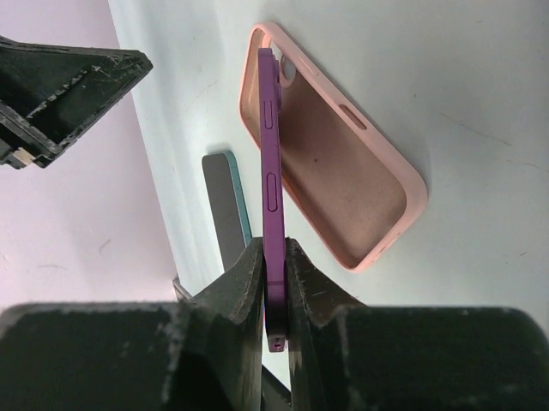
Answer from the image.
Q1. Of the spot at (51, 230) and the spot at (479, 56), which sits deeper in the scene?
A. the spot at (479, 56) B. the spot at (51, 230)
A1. B. the spot at (51, 230)

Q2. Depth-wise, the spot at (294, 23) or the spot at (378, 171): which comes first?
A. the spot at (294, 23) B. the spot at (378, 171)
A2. B. the spot at (378, 171)

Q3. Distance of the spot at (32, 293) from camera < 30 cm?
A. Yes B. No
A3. B. No

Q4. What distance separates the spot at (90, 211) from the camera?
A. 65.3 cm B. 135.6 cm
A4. A. 65.3 cm

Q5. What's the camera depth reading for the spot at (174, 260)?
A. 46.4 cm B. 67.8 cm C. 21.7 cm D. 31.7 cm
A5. B. 67.8 cm

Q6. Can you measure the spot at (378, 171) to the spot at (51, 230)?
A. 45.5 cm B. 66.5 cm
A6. B. 66.5 cm

